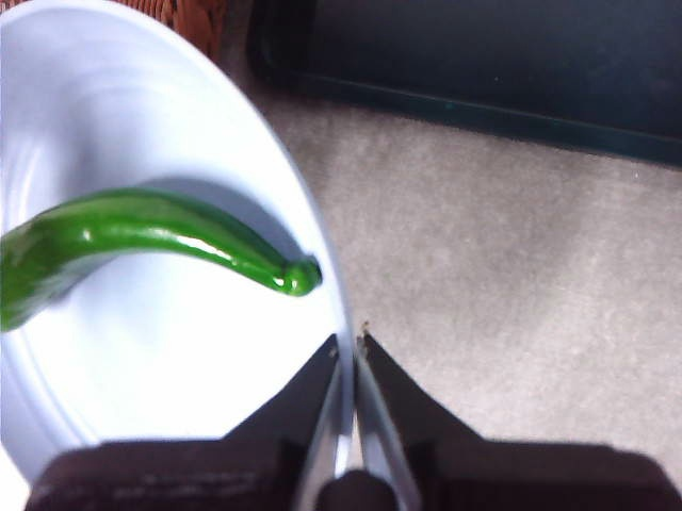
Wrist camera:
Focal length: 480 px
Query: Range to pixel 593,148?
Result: 21 cm
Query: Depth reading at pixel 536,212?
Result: 22 cm
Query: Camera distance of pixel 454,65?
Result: 23 cm
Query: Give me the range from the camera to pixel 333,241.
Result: 27 cm
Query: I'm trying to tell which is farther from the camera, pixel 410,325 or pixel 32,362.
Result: Pixel 410,325
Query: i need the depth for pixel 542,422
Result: 23 cm
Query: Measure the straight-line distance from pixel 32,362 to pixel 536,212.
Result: 23 cm
